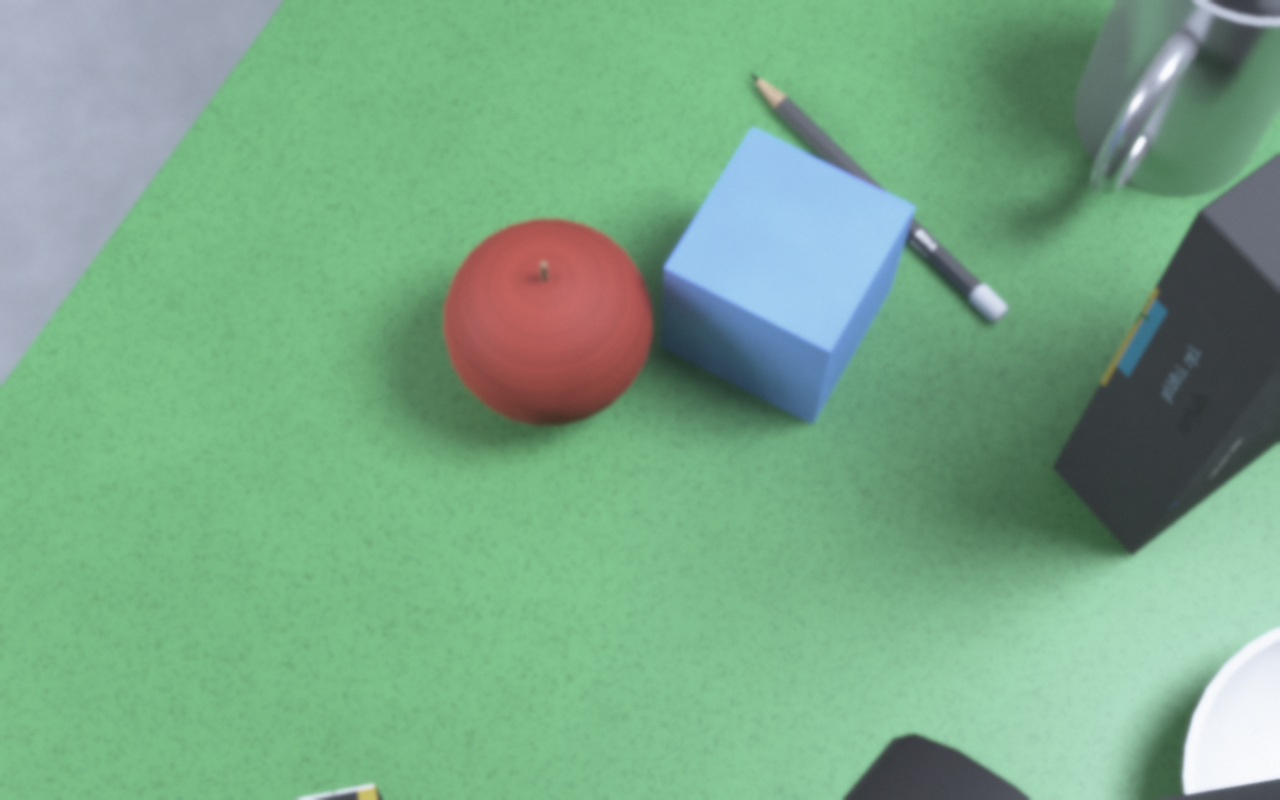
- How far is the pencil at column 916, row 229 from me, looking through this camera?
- 69.3 cm
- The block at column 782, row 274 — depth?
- 62.6 cm
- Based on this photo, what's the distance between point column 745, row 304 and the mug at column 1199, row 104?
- 17.3 cm
